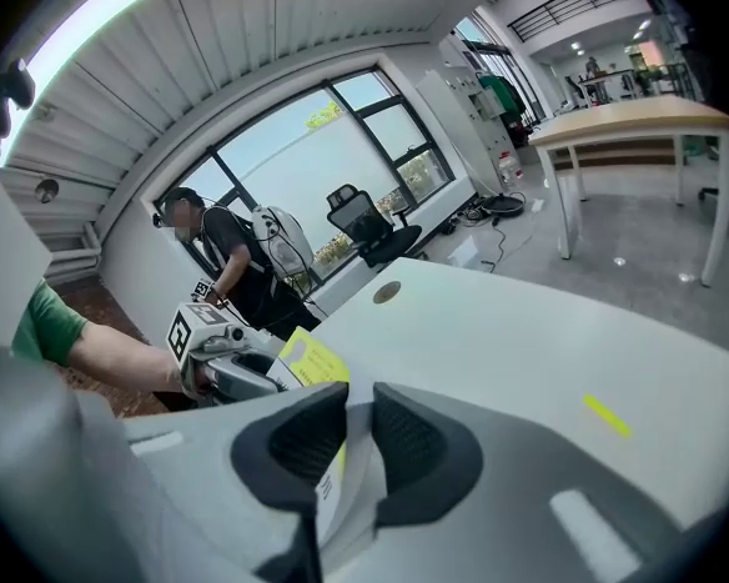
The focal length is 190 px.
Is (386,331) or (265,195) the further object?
(265,195)

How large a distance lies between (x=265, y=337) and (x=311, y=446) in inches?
91.68

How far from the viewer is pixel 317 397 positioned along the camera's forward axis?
0.291ft

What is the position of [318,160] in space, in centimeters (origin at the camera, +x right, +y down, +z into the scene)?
(-55.8, -161.8, 200.0)

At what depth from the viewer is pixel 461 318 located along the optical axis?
195mm

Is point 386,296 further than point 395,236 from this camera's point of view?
No

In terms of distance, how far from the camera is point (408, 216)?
235.5 cm

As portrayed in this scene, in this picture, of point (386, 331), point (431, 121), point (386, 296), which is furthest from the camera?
point (431, 121)

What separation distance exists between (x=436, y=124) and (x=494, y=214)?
1.618 meters

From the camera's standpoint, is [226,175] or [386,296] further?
[226,175]

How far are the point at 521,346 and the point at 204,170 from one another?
2.883 m

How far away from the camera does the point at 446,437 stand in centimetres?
6.6

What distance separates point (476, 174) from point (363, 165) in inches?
61.89

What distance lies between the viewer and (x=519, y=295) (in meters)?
0.165

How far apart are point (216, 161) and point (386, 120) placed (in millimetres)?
2270

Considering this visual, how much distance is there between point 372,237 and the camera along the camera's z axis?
1.914 meters

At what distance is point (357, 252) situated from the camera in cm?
240.4

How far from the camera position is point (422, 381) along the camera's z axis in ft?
0.545

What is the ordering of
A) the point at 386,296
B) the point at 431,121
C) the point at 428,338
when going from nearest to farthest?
the point at 428,338
the point at 386,296
the point at 431,121

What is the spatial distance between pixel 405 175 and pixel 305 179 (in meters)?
1.371

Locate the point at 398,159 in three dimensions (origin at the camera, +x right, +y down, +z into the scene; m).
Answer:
(0.482, -1.839, 2.270)

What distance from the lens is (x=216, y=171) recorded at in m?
1.620

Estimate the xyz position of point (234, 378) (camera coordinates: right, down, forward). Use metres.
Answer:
(-0.147, 0.099, 0.176)
